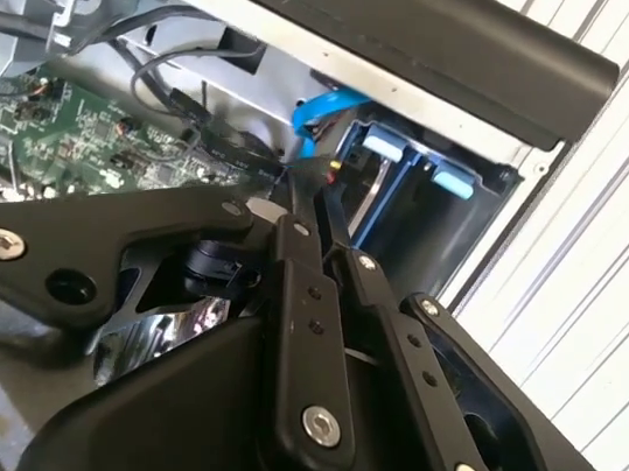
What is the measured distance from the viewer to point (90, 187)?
1.179 ft

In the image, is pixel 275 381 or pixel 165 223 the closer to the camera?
pixel 275 381

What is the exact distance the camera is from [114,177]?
354 millimetres

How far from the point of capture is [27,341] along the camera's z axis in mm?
65

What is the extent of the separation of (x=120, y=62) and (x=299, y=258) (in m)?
0.298

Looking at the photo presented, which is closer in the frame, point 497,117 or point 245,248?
point 245,248

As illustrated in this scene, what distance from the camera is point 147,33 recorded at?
0.237 meters

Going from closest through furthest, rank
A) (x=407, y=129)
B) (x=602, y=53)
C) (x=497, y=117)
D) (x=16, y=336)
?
(x=16, y=336), (x=497, y=117), (x=407, y=129), (x=602, y=53)

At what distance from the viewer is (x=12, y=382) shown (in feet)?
0.204

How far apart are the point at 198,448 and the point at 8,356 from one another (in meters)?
0.031

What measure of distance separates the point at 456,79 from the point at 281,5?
0.068m

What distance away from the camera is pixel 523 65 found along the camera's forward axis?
16.1 cm

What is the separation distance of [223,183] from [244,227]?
0.242 metres

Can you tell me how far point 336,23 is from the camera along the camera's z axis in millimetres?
162

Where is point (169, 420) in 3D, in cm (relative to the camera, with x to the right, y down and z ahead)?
(-2.0, 2.5, 6.3)

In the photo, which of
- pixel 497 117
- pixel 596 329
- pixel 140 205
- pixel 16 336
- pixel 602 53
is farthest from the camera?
pixel 596 329

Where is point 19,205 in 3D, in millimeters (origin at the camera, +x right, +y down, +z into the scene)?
(-51, -5, 77)

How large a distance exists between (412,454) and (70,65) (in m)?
0.373

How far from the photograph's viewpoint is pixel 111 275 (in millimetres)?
75

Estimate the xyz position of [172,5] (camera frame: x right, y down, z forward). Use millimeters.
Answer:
(-71, -115, 222)

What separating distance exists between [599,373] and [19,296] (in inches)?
16.86

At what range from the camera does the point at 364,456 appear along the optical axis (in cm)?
7.3
